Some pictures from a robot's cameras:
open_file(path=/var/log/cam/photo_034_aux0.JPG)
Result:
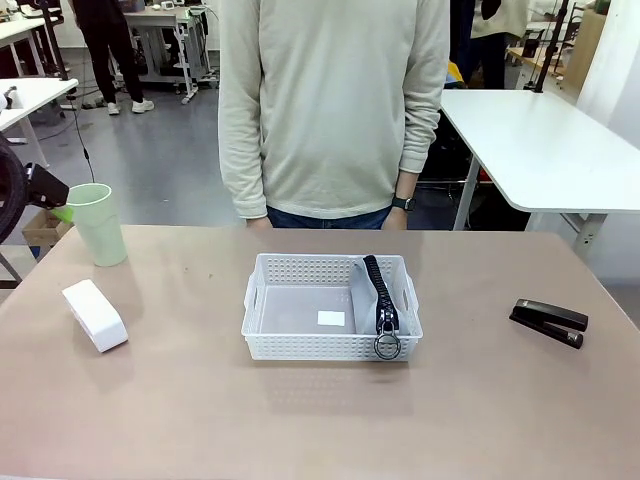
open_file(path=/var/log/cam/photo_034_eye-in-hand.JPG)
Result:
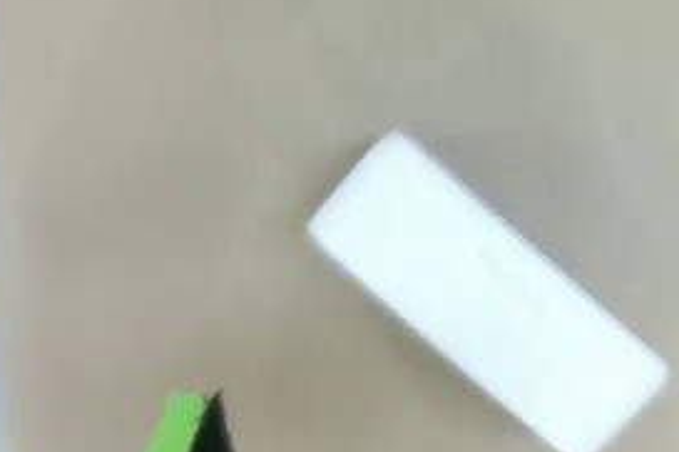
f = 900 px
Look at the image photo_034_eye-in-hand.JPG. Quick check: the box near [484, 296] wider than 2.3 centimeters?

yes

